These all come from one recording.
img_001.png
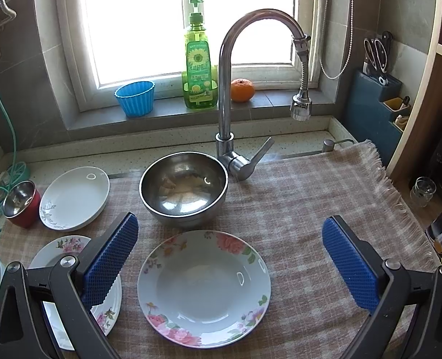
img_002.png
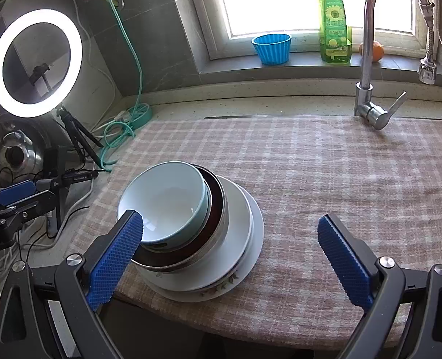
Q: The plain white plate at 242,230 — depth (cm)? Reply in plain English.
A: The estimated depth of the plain white plate at 242,230 from the camera is 27.2 cm.
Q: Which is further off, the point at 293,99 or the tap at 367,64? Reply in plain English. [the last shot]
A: Between the point at 293,99 and the tap at 367,64, the more distant from the lens is the point at 293,99.
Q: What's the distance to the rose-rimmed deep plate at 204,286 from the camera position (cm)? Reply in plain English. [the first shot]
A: In camera coordinates, the rose-rimmed deep plate at 204,286 has a depth of 30.5 cm.
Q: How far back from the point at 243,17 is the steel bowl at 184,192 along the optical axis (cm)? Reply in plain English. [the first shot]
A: Compared with the point at 243,17, the steel bowl at 184,192 is farther from the lens by 9.6 cm.
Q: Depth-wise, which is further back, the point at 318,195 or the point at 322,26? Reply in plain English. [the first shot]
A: When the point at 318,195 and the point at 322,26 are compared by camera distance, the farther is the point at 322,26.
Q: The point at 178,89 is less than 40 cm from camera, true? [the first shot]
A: No
